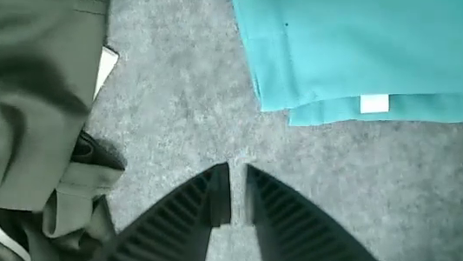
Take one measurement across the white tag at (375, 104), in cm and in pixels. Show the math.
True size ≈ 1.5 cm
Edges: (360, 104), (388, 104)
Apparent size = 388 - 360 = 28 px
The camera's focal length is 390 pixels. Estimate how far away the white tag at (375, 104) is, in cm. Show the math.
Depth = focal length · true size / apparent size = 390 · 1.5 / 28 = 20.9 cm
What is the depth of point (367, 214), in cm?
23.0
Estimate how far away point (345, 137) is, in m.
0.22
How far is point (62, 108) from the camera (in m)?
0.19
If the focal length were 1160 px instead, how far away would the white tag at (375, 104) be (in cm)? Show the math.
Depth = focal length · true size / apparent size = 1160 · 1.5 / 28 = 62.1 cm
